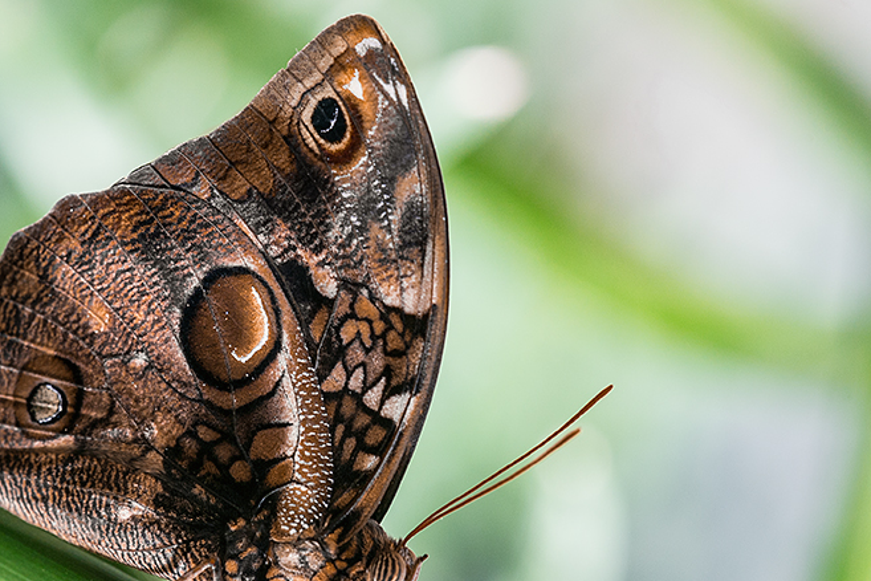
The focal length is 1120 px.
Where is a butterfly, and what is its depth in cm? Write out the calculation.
Position in the image: (226, 356)
Edge pixels: (88, 547), (411, 85)
Span in the image = √((411 - 88)² + (547 - 85)²) = 564 px
Actual span ≈ 6.3 cm
Distance = focal length × actual span / span in the image = 1120 × 6.3 / 564 = 12.5 cm
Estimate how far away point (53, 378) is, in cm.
12.1
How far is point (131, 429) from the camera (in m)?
0.12
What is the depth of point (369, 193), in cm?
12.8
